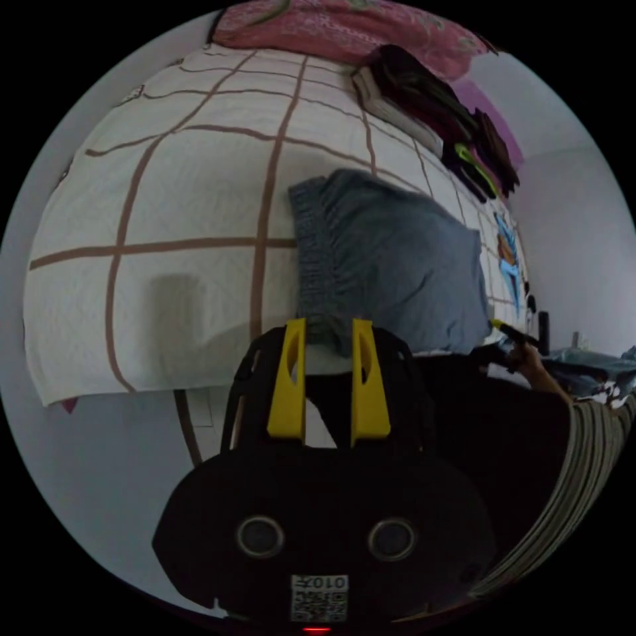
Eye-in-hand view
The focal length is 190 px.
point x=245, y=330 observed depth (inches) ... 8
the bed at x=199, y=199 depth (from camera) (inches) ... 6
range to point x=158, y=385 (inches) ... 7
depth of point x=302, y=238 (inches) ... 8
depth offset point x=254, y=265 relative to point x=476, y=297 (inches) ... -7
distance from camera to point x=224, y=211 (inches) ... 7
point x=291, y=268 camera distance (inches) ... 8
